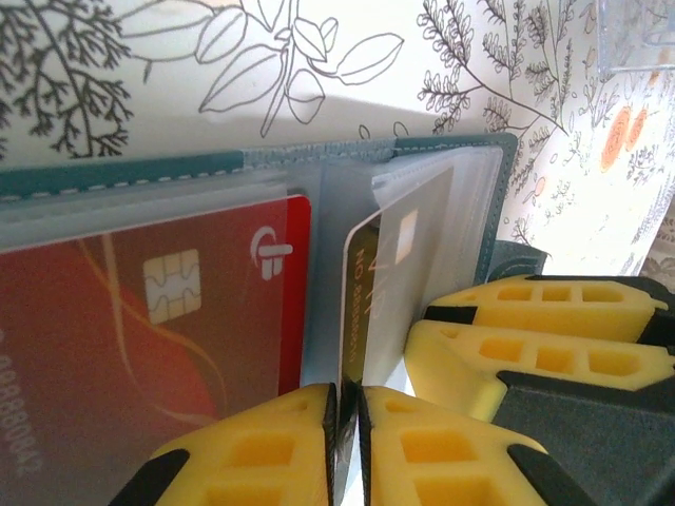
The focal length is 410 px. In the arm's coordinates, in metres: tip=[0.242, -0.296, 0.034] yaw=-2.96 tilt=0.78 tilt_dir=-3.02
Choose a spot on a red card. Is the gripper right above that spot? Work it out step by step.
Red card: pixel (149, 332)
Spot straight below the gripper: (349, 403)
Gap right in the picture ≈ -0.034 m
Gap up in the picture ≈ 0.035 m
Picture right, in the arm's axes = (cos(yaw), sin(yaw)) = (cos(-2.96), sin(-2.96)) = (-0.984, -0.181)
Picture up, in the arm's axes = (-sin(yaw), cos(yaw)) = (0.181, -0.984)
Move = gap right * picture right + gap up * picture up = -0.034 * (-0.984, -0.181) + 0.035 * (0.181, -0.984) = (0.040, -0.028) m
New position = tip + move = (0.242, -0.296) + (0.040, -0.028) = (0.282, -0.324) m
Length of the move = sqrt(0.040^2 + (-0.028)^2) = 0.049 m
Lined up (within 0.02 m)? 0.049 >= 0.02, so no
